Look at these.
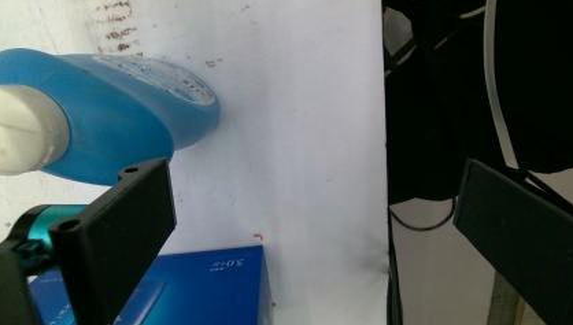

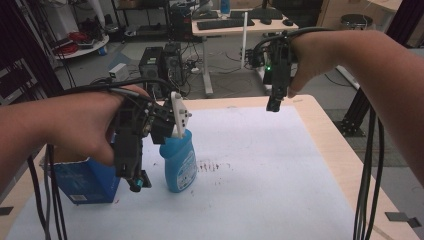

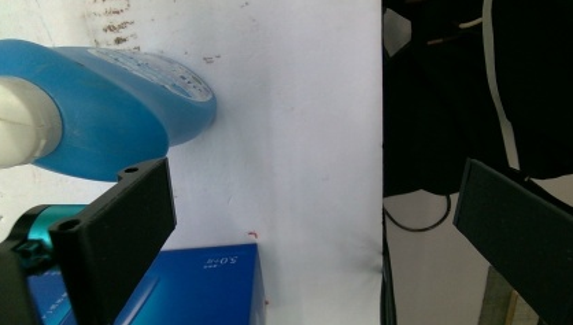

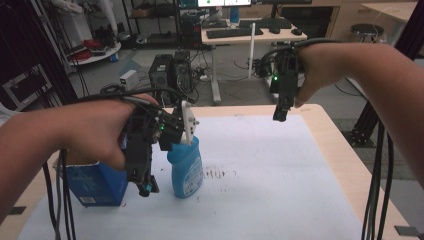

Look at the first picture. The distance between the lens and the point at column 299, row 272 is 35 centimetres.
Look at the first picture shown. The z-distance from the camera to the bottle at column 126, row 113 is 13 centimetres.
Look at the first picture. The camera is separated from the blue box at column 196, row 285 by 28 centimetres.
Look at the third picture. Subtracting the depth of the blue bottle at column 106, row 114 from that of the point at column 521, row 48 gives 20 centimetres.
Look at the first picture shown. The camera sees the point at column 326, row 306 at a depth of 36 centimetres.
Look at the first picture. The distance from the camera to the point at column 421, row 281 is 119 centimetres.
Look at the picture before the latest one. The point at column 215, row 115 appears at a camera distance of 29 centimetres.
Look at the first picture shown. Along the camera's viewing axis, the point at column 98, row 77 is 13 centimetres out.
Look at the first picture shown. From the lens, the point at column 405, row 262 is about 116 centimetres away.
